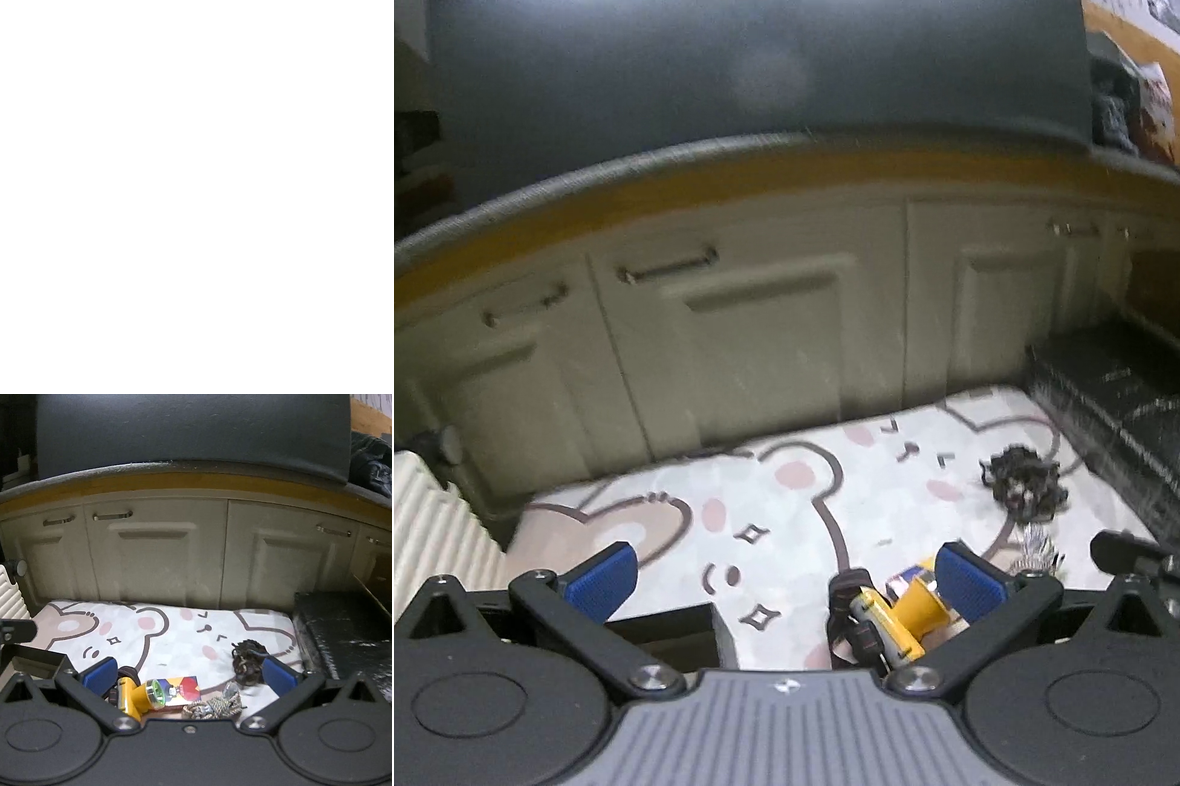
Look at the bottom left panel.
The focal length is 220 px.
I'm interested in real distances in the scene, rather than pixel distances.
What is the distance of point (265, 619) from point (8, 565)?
71.6 centimetres

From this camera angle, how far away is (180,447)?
0.377m

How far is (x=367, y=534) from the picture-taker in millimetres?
456

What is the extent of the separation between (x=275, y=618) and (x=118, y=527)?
1.506 ft

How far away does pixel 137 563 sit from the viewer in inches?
22.15

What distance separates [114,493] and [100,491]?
0.108 ft

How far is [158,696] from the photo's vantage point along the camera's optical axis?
31.5 cm

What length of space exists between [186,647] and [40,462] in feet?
1.897

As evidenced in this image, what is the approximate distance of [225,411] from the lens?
1.081ft

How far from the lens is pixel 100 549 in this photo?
21.46 inches

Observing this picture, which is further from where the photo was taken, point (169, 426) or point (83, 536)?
point (83, 536)

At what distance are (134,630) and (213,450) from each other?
432mm

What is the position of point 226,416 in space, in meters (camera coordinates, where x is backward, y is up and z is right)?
(-0.335, 0.334, 0.059)

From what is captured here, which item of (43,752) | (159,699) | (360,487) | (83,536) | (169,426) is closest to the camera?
(43,752)

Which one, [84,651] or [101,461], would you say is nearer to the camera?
[101,461]

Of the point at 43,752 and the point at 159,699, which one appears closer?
the point at 43,752

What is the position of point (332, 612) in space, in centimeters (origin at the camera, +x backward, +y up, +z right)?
(-46.1, -5.0, 32.2)

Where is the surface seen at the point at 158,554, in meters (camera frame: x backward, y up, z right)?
(-0.545, 0.088, -0.092)

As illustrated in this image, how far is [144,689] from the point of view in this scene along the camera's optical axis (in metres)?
0.311

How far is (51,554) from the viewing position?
1.827 ft

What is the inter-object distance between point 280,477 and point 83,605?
1.972 ft

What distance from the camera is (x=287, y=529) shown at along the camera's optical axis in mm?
483

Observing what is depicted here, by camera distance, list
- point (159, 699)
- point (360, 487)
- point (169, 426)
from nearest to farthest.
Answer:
point (159, 699) < point (169, 426) < point (360, 487)
